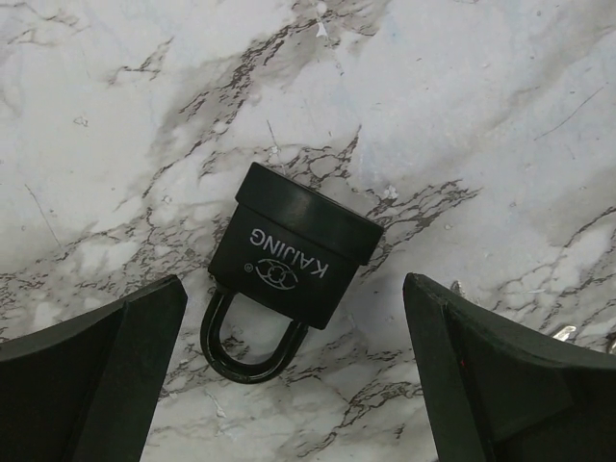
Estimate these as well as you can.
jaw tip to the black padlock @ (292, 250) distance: 0.6 in
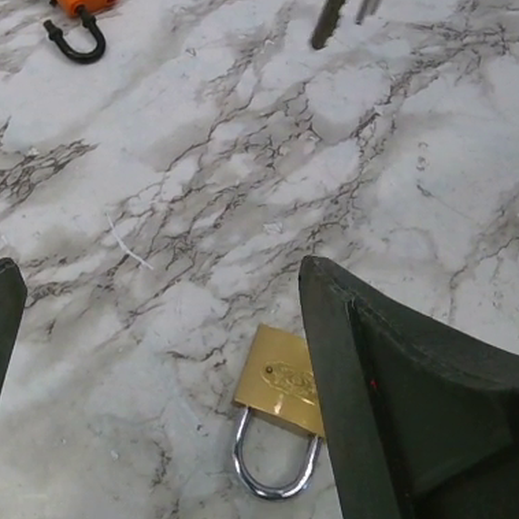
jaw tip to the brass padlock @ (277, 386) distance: 4.8 in
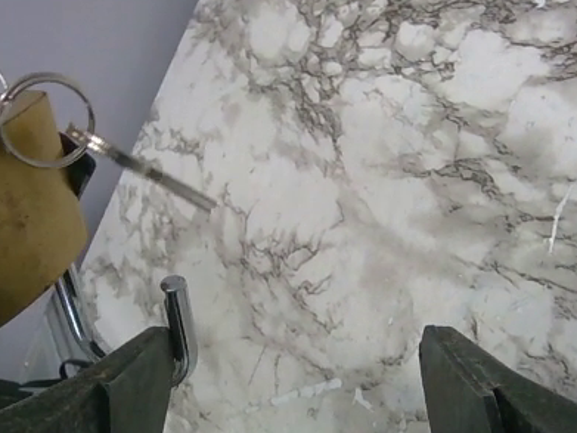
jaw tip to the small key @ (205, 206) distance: 14.3 in
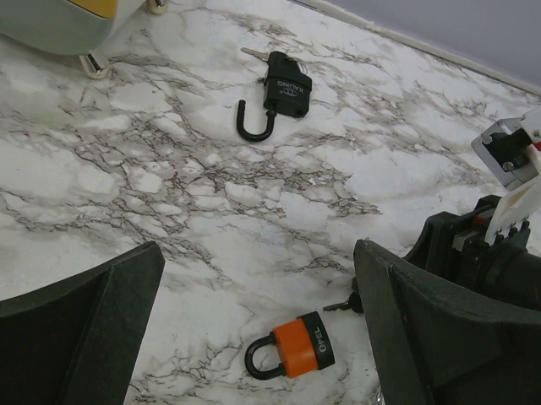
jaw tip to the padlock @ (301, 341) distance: 6.3 in
